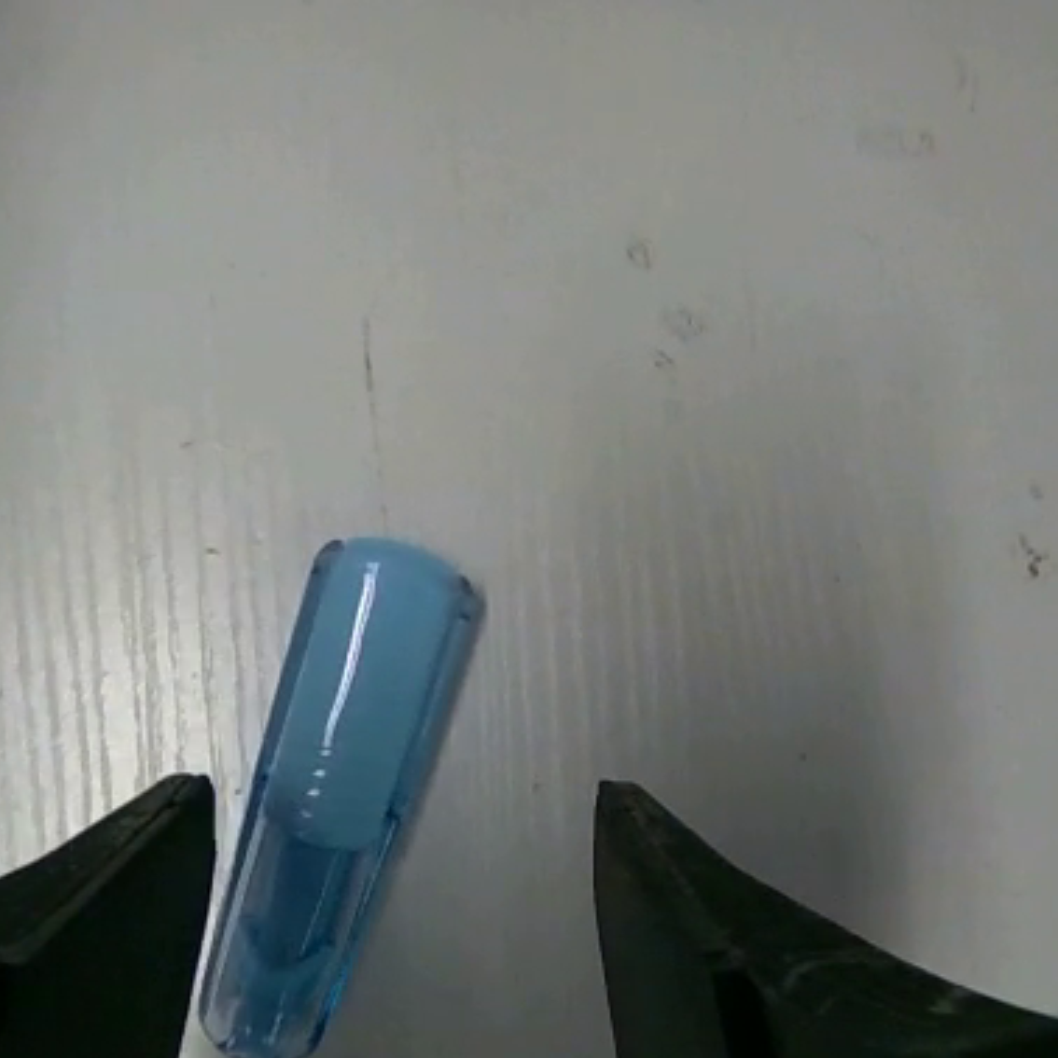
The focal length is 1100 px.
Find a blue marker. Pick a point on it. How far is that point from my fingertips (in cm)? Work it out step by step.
Where the fingertips would meet: pixel (398, 806), depth: about 14.9 cm
Blue marker: pixel (387, 617), depth: about 17.1 cm
Forward = object depth - fingertip depth = 17.1 - 14.9 = 2.2 cm
Right of the fingertips: about -0.2 cm
Down from the fingertips: about -2.7 cm
Straight-line distance = sqrt(forward^2 + right^2 + down^2) = sqrt(2.2^2 + (-0.2)^2 + (-2.7)^2) = 3.5 cm
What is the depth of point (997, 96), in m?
0.195
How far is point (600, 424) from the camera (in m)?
0.189
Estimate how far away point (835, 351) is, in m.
0.191
